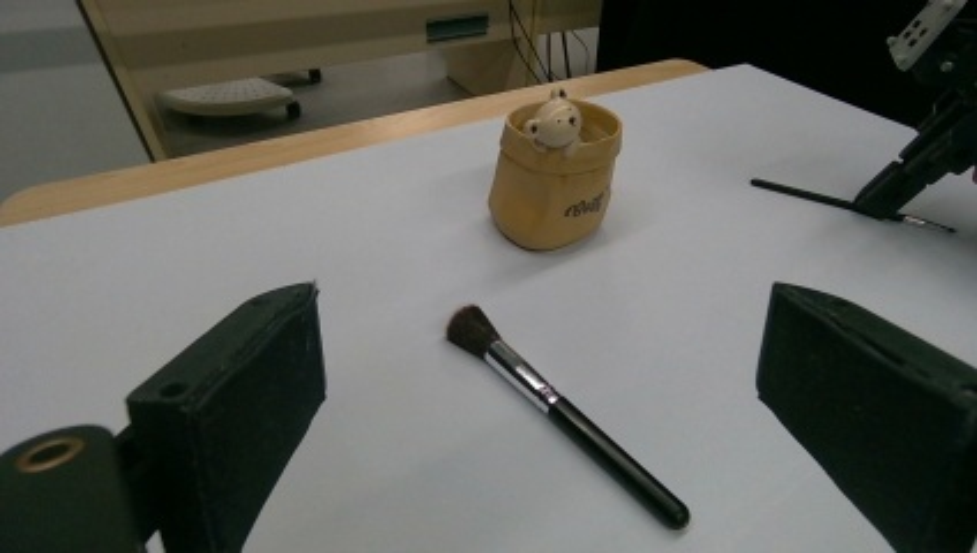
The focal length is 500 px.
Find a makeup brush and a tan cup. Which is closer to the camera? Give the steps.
Makeup brush: at (473, 335), depth ≈ 26.8 cm
Tan cup: at (551, 187), depth ≈ 30.9 cm
Comparison: 26.8 < 30.9
Answer: makeup brush
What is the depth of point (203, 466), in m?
0.060
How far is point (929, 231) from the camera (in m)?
0.380
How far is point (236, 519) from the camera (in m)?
0.067
